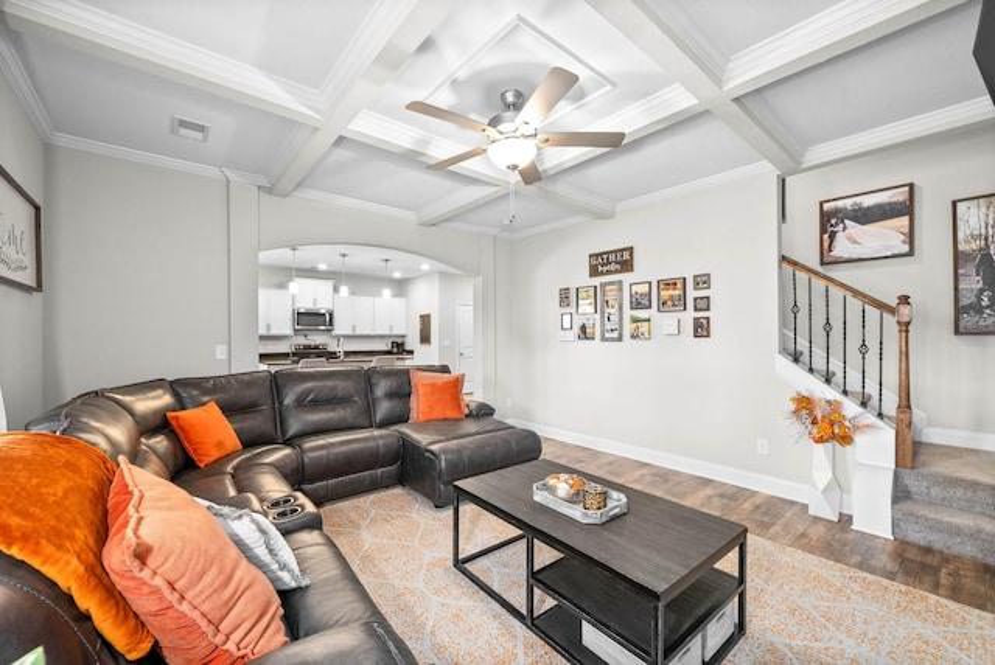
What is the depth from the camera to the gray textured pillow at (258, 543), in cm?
124.8
